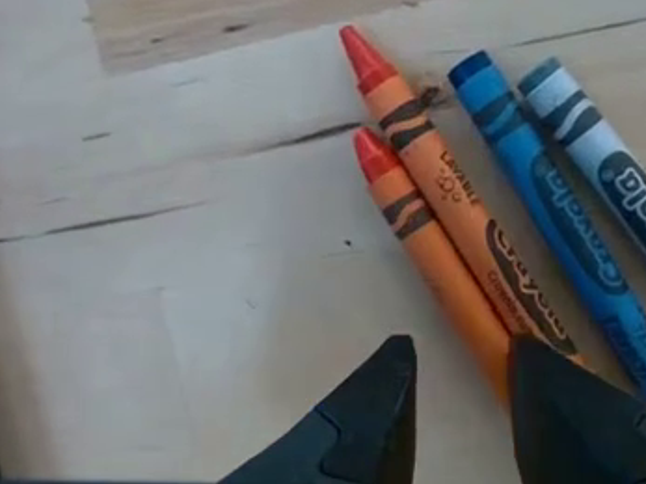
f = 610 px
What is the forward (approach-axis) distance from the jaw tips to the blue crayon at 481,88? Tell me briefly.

Something like 0.5 inches.

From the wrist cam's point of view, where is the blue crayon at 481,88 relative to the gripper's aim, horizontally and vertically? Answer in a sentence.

Shift 0.1 inches to the right and 1.9 inches up.

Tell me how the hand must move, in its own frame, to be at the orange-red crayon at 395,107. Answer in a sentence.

In gripper coordinates, the offset from the fingertips to the orange-red crayon at 395,107 is 0.5 inches to the left, 1.8 inches up and 0.5 inches forward.

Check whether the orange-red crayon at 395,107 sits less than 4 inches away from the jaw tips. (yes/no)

yes

